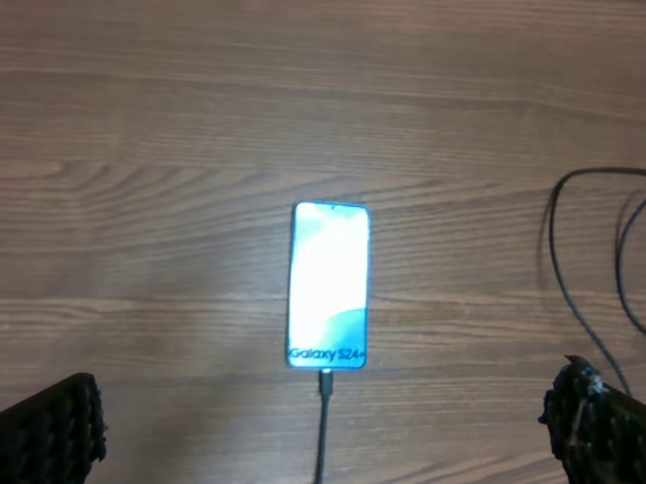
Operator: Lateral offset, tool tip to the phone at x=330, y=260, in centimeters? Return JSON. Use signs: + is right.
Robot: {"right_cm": 1.5}
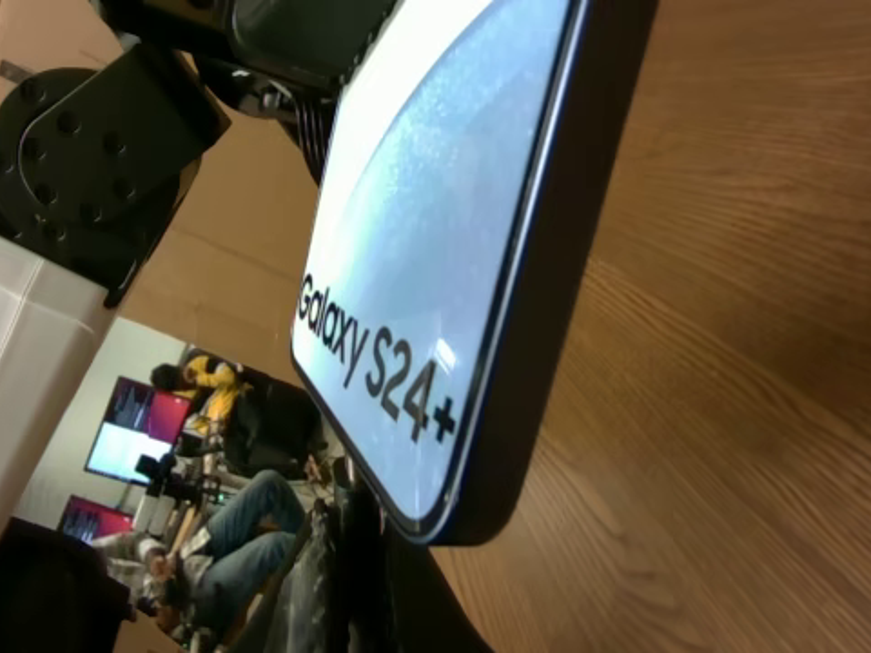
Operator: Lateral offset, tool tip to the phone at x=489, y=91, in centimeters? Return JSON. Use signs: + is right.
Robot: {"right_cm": 1.1}
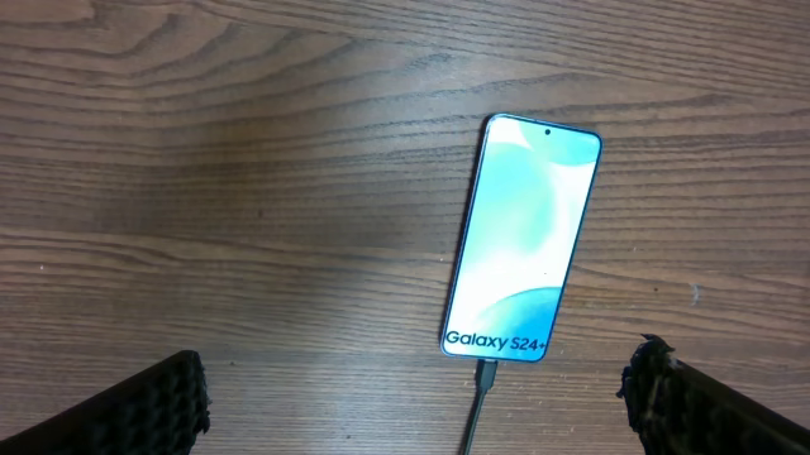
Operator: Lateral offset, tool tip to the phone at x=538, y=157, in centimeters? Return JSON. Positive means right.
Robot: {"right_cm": 8.0}
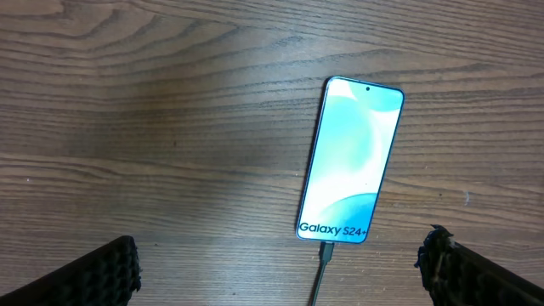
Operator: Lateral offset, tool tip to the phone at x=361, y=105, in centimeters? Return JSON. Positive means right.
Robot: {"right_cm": 8.0}
